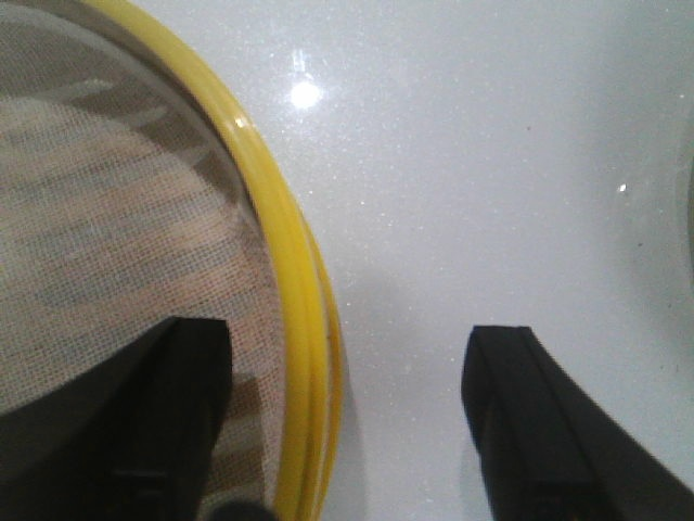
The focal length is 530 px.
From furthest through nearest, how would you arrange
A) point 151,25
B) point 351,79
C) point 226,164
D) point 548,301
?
point 351,79, point 548,301, point 226,164, point 151,25

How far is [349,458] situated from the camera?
0.160 metres

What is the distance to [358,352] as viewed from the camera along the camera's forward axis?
0.167 m

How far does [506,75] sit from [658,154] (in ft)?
0.188

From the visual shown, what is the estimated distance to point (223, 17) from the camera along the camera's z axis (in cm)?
19.8

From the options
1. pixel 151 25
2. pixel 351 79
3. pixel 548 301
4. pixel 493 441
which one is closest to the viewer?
pixel 493 441

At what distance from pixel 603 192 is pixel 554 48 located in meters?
0.055

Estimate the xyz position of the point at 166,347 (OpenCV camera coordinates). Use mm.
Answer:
(-34, 21, 101)

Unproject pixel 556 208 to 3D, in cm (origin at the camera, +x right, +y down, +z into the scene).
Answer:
(6.9, -0.9, 17.7)

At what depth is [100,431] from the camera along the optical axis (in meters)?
0.075

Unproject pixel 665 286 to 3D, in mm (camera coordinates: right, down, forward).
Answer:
(101, 16, 170)

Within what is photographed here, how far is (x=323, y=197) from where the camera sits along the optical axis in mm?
180

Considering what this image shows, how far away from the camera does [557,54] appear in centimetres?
19.0

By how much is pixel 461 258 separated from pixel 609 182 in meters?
0.056

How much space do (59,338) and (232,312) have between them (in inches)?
1.96

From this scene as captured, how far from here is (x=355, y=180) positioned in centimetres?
18.1

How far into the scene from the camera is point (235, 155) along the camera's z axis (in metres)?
0.114

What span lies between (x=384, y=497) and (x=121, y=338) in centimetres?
8.8

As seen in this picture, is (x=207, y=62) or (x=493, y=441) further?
(x=207, y=62)

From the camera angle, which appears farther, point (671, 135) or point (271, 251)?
point (671, 135)

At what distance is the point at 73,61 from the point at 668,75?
19.4 centimetres

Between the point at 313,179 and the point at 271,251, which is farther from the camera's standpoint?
the point at 313,179

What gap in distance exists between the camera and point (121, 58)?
147 mm
